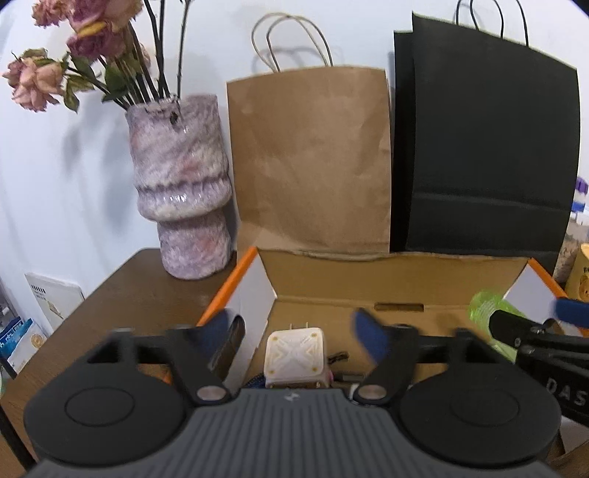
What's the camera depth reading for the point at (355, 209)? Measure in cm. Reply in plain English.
32.4 centimetres.
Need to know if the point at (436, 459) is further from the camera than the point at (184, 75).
no
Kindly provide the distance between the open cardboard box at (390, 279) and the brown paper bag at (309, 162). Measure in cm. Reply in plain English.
Roughly 16.5 centimetres in a straight line.
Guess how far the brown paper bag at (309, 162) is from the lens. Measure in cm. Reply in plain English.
The depth is 31.8 centimetres.
